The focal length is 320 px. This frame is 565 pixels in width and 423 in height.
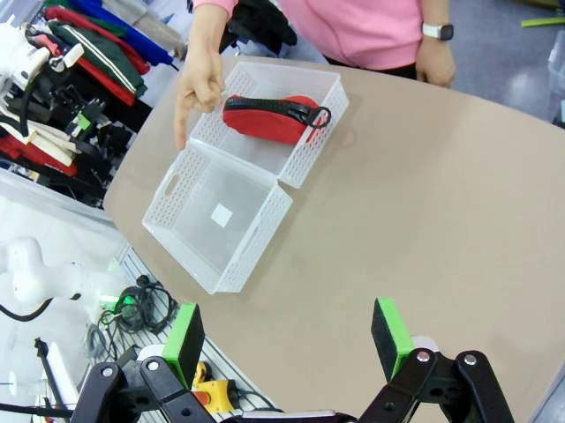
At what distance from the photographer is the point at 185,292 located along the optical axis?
632mm

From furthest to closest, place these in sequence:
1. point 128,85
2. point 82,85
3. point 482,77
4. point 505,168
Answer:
point 128,85
point 82,85
point 482,77
point 505,168

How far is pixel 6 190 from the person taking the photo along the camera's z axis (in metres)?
1.405

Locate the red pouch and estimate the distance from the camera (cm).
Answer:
(269, 117), 56.5 cm

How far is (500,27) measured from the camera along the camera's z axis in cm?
131.4

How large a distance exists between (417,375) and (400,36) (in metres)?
0.631

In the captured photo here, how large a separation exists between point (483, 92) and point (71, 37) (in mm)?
2212

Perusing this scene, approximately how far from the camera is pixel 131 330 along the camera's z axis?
2.775 ft

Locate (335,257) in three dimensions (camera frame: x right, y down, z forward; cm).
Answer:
(8.2, 6.2, 48.7)

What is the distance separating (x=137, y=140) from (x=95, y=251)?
1329 mm

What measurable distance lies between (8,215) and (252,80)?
5.610ft

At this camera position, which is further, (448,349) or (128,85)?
(128,85)

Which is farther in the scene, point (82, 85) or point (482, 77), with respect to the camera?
point (82, 85)

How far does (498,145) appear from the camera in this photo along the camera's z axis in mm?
398

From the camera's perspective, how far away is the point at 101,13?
1386 mm

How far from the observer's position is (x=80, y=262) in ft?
6.092

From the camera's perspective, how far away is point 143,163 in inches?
34.97

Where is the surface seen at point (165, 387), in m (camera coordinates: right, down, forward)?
(-0.035, 0.051, 0.083)
